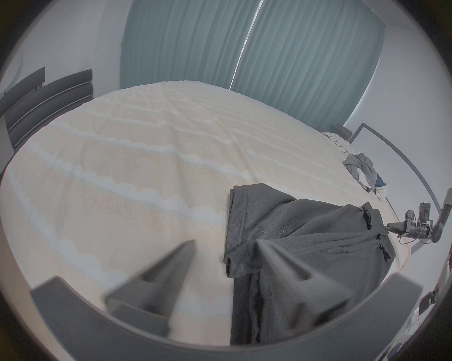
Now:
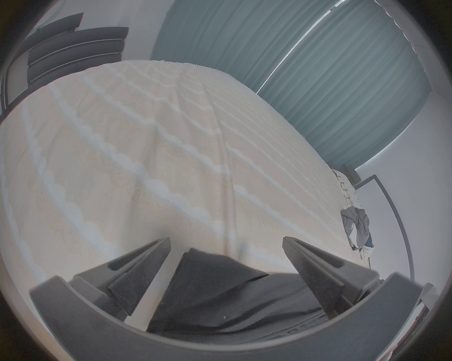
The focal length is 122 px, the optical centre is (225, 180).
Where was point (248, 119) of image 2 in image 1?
[232, 109]
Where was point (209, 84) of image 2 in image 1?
[189, 92]
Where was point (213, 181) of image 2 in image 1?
[228, 148]
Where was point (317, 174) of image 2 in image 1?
[308, 137]
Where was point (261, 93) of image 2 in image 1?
[233, 88]
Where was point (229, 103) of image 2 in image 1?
[212, 102]
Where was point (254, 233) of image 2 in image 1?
[274, 176]
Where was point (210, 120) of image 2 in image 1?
[206, 115]
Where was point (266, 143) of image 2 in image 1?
[255, 122]
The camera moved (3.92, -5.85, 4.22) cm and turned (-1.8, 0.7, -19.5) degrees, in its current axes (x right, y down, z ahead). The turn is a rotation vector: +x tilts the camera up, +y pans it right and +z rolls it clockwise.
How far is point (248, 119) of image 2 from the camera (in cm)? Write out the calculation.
Same point in image 1: (232, 109)
Lens distortion: too large to triangulate
Depth ~ 38.0 cm
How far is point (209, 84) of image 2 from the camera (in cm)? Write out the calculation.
Same point in image 1: (189, 92)
Lens distortion: too large to triangulate
Depth ~ 40.1 cm
